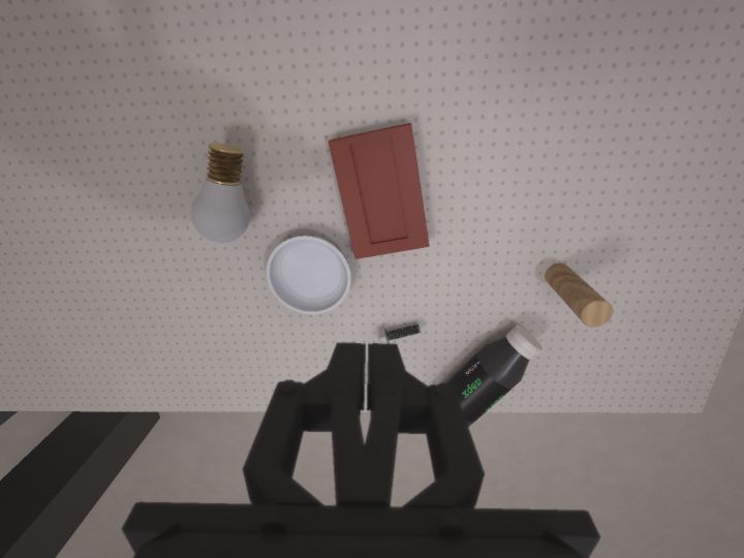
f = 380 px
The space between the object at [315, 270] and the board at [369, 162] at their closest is 7 mm.
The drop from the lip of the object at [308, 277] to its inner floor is 13 mm.
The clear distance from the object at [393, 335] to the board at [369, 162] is 77 mm.
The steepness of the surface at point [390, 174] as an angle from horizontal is 0 degrees.
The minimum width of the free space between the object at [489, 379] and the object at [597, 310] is 45 mm.
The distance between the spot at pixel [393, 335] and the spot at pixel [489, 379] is 95 mm.
